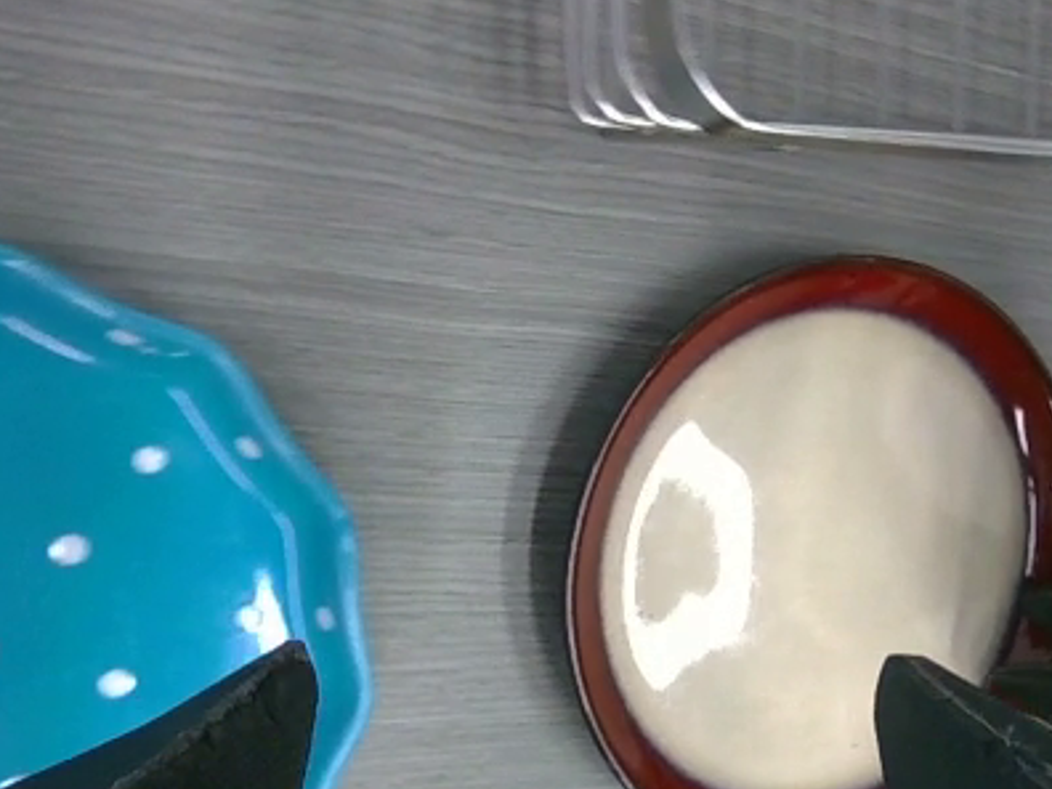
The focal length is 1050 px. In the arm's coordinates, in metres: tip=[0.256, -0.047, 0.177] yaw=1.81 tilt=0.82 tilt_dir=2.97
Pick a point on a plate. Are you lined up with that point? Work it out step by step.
Plate: pixel (832, 484)
Going straight down, the gripper lands at: (384, 519)
Offset right in the picture ≈ 0.147 m
Offset up in the picture ≈ 0.004 m
Picture right, in the arm's axes = (cos(yaw), sin(yaw)) = (cos(1.81), sin(1.81)) = (-0.237, 0.972)
Picture up, in the arm's axes = (-sin(yaw), cos(yaw)) = (-0.972, -0.237)
Move = offset right × picture right + offset up × picture up = 0.147 × (-0.237, 0.972) + 0.004 × (-0.972, -0.237) = (-0.039, 0.142) m
Goal = tip + move = (0.256, -0.047) + (-0.039, 0.142) = (0.217, 0.095) m
Distance to move = √((-0.039)² + 0.142²) = 0.147 m
Lined up (within 0.02 m)? 0.147 ≥ 0.02, so no
